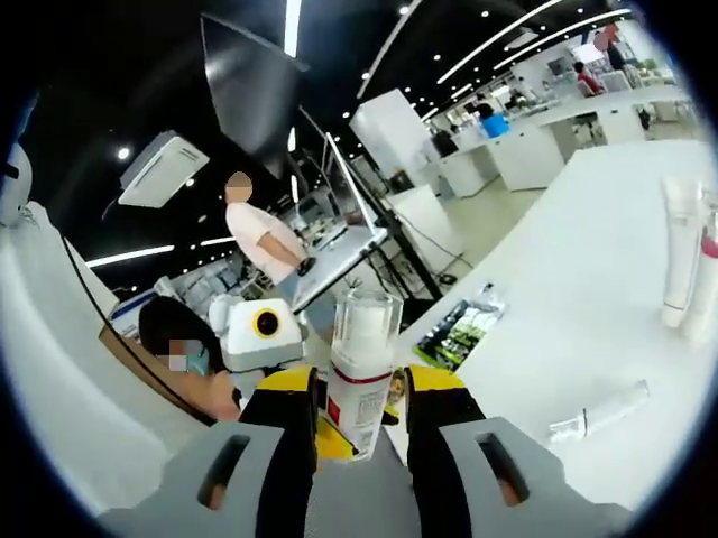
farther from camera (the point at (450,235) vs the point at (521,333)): point at (450,235)
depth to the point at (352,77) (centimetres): 303
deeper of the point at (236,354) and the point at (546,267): point at (546,267)
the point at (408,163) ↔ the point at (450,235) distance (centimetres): 273
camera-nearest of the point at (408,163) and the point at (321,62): point at (321,62)
